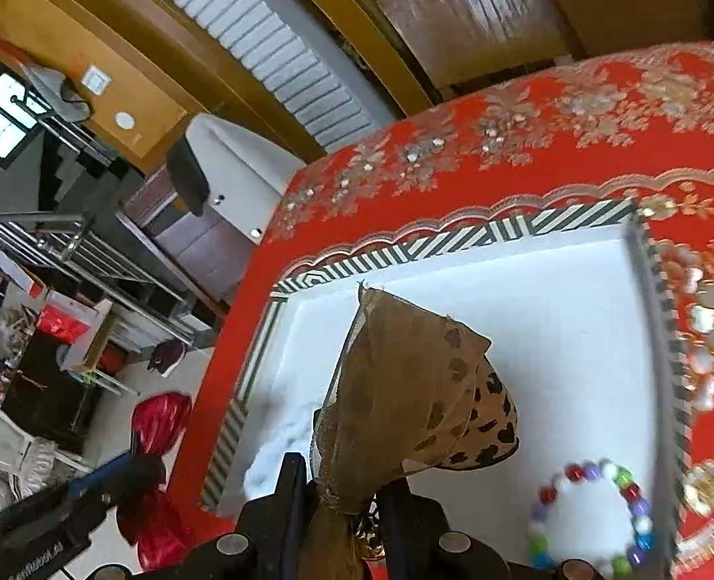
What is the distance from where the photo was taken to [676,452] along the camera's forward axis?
0.133m

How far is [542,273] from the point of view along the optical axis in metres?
0.265

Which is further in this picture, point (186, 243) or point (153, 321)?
point (153, 321)

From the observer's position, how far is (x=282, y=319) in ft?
1.283

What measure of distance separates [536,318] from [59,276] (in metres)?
2.939

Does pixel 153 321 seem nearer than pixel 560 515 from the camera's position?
No

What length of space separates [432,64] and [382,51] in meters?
0.137

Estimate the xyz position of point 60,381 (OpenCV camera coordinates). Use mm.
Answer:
(-2350, 624, 2552)

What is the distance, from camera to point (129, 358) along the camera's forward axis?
2786mm

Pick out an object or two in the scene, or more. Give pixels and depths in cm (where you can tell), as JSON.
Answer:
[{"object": "brown leopard-print bow clip", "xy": [415, 396], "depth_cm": 9.7}, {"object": "tray", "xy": [461, 244], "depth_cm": 29.6}, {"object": "white fluffy scrunchie", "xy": [277, 445]}, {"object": "multicoloured bead bracelet", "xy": [590, 518]}]

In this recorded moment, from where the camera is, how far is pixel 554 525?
0.163m

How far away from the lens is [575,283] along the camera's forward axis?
244 millimetres

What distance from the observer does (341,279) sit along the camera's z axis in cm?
36.7

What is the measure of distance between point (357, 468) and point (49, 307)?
115.25 inches

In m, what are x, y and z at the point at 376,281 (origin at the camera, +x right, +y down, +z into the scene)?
(0.017, -0.007, 0.355)

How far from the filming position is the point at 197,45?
2.872 ft

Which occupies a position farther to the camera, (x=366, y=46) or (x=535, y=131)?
(x=366, y=46)

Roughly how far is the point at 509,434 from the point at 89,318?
279.7cm
